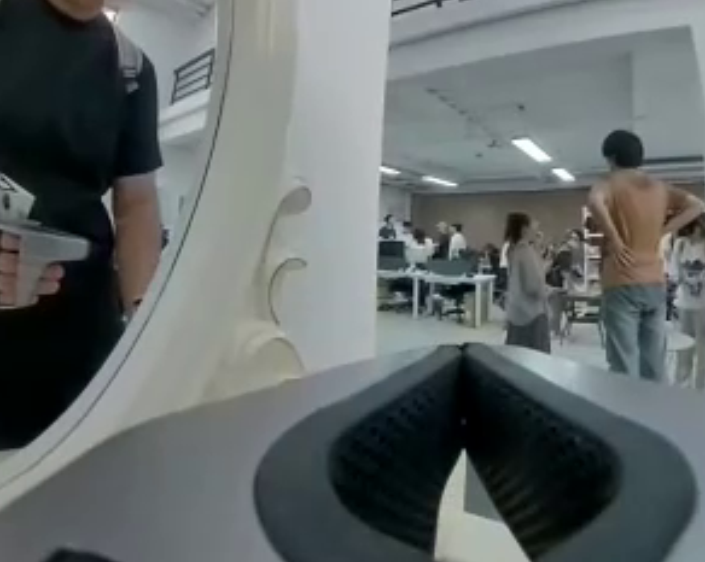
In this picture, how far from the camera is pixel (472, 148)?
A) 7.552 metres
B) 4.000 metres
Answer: B
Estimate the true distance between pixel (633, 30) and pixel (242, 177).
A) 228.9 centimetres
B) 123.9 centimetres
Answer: A
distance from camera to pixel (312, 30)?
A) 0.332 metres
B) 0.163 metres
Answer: A
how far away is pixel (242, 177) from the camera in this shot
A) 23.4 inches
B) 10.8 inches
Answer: B
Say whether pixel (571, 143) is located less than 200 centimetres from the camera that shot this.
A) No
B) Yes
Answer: A
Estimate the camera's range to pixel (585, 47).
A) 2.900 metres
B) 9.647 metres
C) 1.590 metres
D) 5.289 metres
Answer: C
